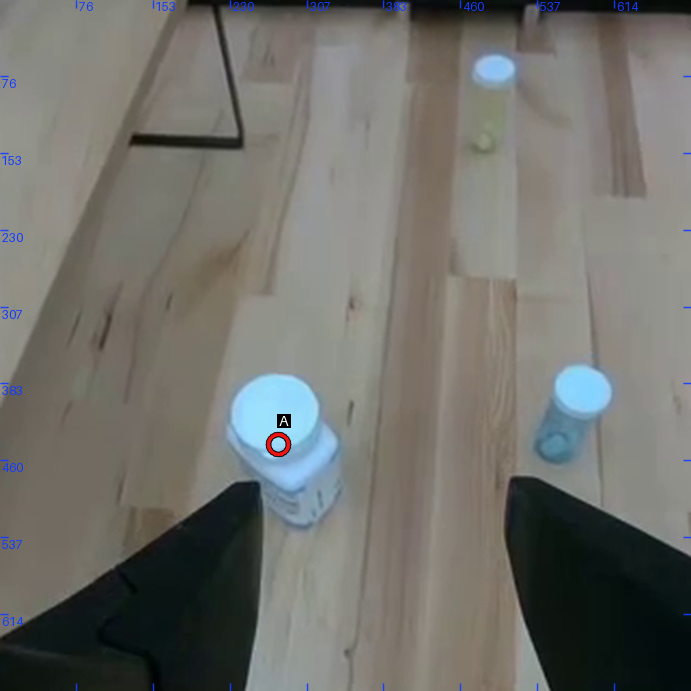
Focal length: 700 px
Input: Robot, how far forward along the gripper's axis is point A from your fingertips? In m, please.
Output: 0.179
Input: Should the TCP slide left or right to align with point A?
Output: left
